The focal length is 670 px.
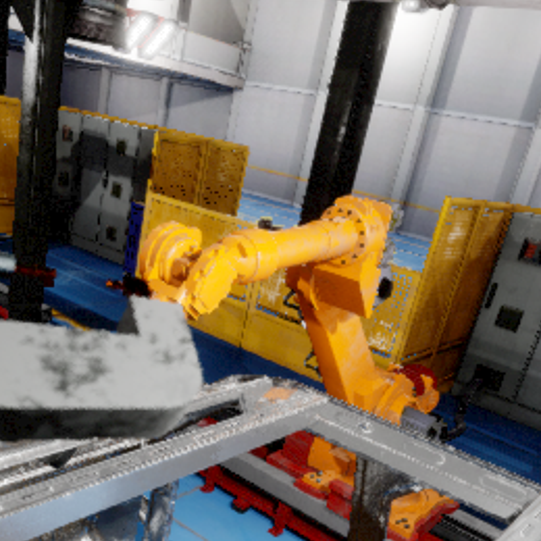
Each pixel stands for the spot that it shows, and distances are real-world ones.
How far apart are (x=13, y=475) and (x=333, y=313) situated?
6.47 ft

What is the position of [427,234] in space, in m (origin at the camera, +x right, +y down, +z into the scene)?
(5.28, -1.00, 24.19)

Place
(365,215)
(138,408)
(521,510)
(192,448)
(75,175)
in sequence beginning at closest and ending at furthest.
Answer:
1. (138,408)
2. (192,448)
3. (521,510)
4. (365,215)
5. (75,175)

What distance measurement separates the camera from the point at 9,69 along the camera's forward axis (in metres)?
33.2

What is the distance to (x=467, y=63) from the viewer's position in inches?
923

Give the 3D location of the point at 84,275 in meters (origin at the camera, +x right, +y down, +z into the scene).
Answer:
(-2.89, 0.13, 10.17)

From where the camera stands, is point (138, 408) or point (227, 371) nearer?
point (138, 408)

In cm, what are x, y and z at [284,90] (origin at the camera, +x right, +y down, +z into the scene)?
(35, -654, 2741)

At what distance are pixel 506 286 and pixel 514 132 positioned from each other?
16.1 meters

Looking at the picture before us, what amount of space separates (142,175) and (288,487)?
7.86 meters

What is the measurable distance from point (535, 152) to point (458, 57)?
4106mm

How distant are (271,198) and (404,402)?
24259mm

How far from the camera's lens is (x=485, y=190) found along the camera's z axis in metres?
23.1

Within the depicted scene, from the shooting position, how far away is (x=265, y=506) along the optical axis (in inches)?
179

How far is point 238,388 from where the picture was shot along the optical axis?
1.92 m

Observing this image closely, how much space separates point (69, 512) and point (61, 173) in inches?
458

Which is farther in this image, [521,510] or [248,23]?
[248,23]

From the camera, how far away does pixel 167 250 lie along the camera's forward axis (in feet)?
7.12

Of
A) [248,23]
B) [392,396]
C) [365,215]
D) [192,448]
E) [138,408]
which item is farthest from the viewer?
[248,23]

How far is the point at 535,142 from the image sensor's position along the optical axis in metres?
22.0

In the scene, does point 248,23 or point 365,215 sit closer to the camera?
point 365,215

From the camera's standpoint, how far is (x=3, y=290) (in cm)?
729

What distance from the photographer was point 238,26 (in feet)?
94.6
